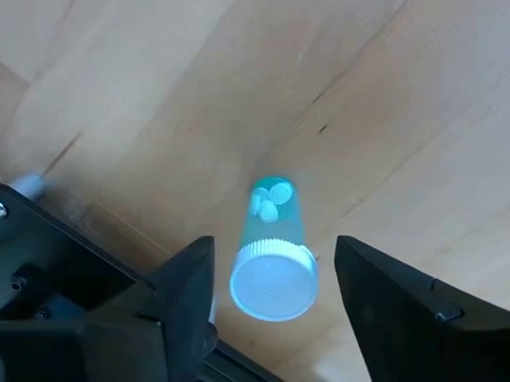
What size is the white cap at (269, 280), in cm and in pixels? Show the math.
Real span: about 2.6 cm
Edge pixels: (230, 280), (317, 280)
Apparent span = 317 - 230 = 87 px
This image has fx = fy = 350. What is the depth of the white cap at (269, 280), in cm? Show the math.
Depth = focal length * real span / apparent span = 350 * 2.6 / 87 = 10.5 cm
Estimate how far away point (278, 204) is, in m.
0.147
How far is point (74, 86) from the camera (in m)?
0.144
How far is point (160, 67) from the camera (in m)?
0.138
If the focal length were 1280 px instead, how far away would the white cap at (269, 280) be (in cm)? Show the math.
Depth = focal length * real span / apparent span = 1280 * 2.6 / 87 = 38.3 cm
